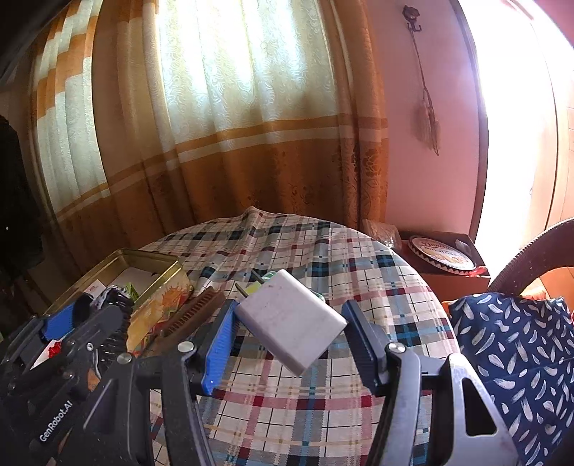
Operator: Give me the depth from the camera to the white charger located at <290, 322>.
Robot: 4.0 inches.
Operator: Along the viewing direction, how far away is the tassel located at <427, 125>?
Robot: 21.4 inches.
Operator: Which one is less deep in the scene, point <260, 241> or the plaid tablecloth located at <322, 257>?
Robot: The plaid tablecloth located at <322, 257>.
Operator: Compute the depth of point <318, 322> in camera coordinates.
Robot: 3.9 inches.
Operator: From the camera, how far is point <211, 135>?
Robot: 23.6 inches.
